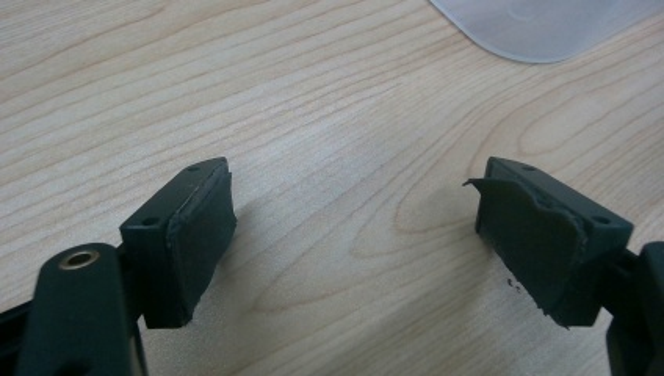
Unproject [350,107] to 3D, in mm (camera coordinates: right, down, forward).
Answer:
(6, -30, 124)

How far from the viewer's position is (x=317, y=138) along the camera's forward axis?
0.119 meters

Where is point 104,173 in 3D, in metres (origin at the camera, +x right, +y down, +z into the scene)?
(-0.076, -0.005, 0.113)

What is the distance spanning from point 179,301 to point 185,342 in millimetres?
34

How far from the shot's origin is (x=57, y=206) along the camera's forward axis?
0.355 feet

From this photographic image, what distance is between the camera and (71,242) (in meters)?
0.103

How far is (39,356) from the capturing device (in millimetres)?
45

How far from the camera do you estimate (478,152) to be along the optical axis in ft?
0.383

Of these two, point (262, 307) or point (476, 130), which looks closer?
point (262, 307)

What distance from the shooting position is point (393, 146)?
0.118m

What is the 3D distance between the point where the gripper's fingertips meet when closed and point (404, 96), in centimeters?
4.3

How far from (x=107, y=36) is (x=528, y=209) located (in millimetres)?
164

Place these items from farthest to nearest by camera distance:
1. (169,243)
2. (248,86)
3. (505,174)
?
(248,86)
(505,174)
(169,243)

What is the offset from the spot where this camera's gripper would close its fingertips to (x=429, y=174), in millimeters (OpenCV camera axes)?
(23, -6, 1)

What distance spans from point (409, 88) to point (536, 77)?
0.050 metres

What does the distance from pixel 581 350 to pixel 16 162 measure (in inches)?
7.24

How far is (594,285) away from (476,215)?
44 mm

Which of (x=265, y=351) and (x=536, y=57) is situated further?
(x=536, y=57)

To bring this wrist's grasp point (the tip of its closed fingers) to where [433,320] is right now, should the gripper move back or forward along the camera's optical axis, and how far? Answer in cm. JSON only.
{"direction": "back", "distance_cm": 1.8}

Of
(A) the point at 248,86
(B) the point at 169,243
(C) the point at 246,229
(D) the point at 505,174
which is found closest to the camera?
(B) the point at 169,243

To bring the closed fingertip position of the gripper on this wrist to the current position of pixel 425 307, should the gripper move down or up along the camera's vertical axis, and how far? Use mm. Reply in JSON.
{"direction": "down", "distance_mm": 32}

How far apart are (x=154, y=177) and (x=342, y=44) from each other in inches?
3.42

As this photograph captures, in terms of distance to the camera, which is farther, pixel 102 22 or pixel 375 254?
pixel 102 22

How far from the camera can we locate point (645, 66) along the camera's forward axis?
5.25 inches

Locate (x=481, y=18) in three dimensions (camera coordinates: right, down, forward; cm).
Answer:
(6.3, -7.2, 14.2)

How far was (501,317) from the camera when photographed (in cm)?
9.5

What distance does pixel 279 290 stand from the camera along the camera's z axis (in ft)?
0.319
